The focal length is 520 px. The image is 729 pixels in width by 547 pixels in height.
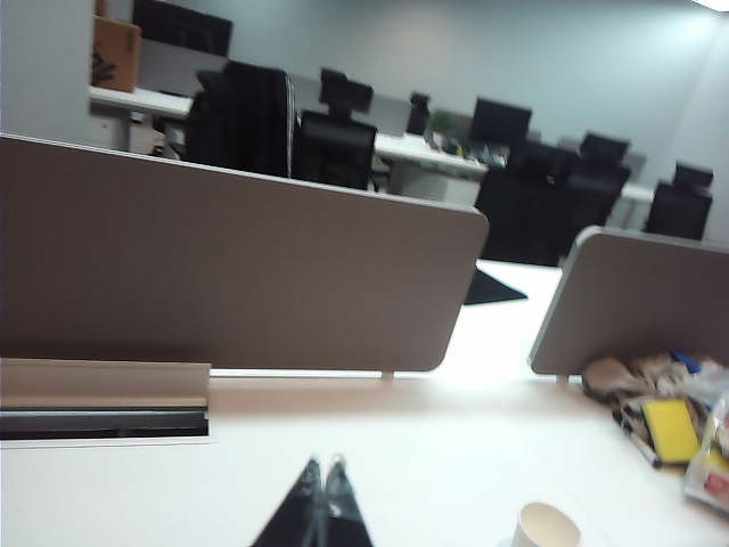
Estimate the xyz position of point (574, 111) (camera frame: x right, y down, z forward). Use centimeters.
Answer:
(170.1, -139.0, 441.0)

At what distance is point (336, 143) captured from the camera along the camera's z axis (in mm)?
2903

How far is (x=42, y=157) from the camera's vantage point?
0.607 metres

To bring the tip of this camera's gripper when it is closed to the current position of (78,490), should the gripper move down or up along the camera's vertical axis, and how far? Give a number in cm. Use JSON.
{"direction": "down", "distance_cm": 20.8}

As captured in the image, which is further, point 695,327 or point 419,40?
point 419,40

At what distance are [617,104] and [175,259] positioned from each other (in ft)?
15.202

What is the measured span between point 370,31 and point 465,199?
1.515m

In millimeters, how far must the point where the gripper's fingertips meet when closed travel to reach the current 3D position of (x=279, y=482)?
627

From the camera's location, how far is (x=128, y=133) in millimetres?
2888

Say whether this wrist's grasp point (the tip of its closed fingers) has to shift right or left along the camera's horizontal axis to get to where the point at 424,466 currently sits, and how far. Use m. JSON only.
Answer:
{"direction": "right", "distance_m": 0.082}

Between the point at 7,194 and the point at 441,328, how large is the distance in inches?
25.77

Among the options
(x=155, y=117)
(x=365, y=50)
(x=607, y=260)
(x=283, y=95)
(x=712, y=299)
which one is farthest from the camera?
(x=365, y=50)

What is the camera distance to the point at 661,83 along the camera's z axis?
4.414 metres

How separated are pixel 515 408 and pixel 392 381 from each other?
0.232m

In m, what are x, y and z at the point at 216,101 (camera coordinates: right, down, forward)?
(-0.750, -0.825, 2.476)

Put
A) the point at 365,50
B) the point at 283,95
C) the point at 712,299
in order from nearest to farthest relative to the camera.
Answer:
the point at 712,299
the point at 283,95
the point at 365,50

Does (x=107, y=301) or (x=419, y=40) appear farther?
(x=419, y=40)

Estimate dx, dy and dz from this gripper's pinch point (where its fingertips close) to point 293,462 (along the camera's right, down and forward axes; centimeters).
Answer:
(-10.1, 21.7, 61.0)

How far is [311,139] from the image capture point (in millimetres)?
2896

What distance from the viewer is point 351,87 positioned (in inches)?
116.32

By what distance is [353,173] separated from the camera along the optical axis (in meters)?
2.975

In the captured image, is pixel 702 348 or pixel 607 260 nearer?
pixel 607 260

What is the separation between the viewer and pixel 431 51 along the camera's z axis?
407.9 centimetres

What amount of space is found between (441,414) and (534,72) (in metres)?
4.047

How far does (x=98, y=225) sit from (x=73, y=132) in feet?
5.969

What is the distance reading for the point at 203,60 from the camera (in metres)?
3.596

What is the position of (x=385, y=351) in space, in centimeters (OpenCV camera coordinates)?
(2.0, 13.3, 89.5)
